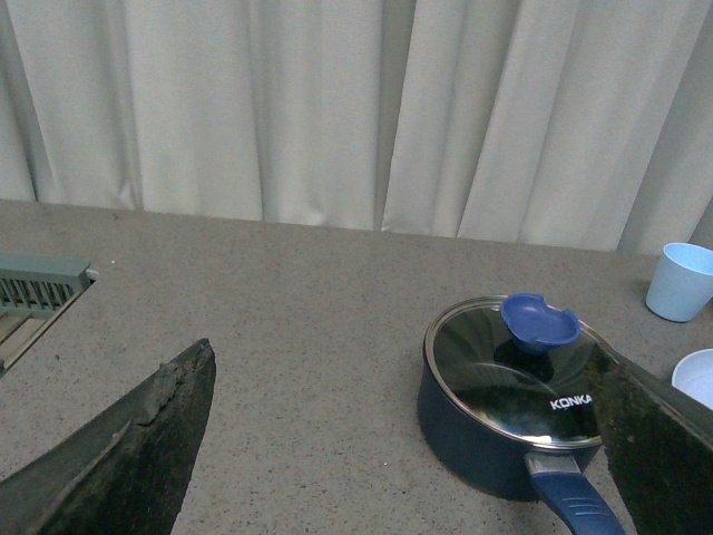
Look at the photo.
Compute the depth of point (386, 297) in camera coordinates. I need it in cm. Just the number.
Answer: 59
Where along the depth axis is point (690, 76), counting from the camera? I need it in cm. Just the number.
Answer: 60
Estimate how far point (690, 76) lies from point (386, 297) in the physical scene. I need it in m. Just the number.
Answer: 0.51
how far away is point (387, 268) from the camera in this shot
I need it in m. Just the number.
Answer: 0.65
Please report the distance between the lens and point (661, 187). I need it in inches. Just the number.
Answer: 27
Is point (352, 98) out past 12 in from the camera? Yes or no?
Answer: Yes.
